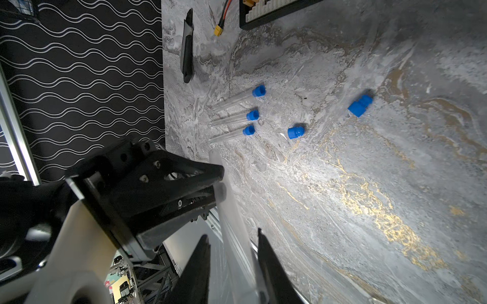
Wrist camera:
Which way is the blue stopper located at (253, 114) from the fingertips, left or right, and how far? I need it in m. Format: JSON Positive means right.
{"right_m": 0.028}
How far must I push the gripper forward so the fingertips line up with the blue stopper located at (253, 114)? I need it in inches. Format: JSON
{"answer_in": 9.2}
